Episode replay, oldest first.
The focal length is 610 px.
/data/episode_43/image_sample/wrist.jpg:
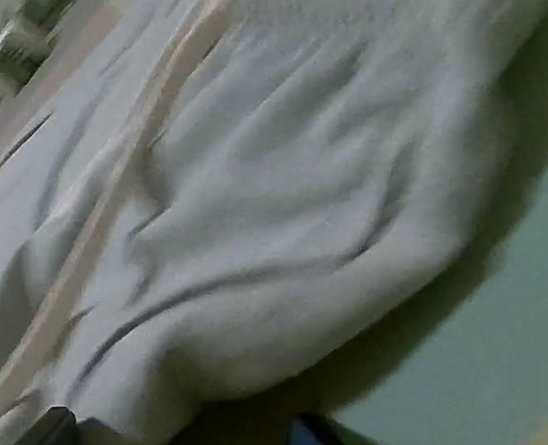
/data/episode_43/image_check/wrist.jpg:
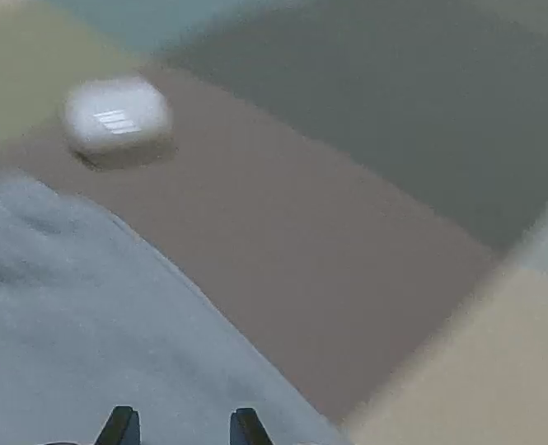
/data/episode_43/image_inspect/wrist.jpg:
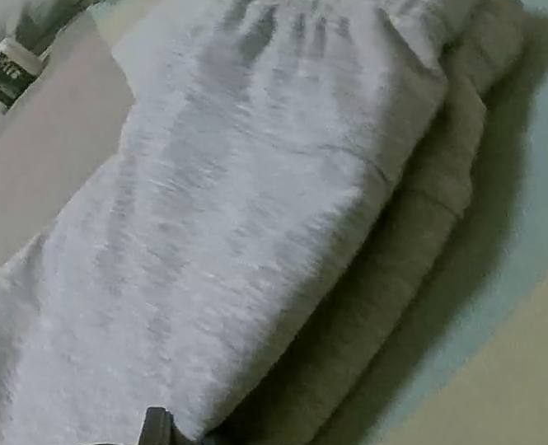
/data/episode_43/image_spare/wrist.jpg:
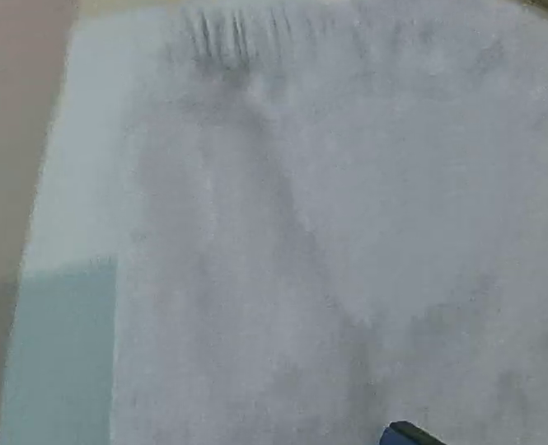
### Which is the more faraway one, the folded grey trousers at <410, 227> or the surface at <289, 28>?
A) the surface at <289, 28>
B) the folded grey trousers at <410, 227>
A)

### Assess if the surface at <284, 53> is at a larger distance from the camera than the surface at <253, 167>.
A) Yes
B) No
A)

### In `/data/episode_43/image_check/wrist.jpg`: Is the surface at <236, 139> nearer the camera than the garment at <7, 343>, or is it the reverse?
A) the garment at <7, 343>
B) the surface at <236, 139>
A)

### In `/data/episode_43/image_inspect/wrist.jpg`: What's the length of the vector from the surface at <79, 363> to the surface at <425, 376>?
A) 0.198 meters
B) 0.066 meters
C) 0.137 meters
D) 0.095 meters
C)

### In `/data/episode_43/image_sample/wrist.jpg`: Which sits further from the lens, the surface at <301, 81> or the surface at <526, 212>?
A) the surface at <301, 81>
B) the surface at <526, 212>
A)

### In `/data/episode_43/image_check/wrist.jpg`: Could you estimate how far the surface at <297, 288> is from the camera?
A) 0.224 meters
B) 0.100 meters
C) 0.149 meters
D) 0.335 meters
A)

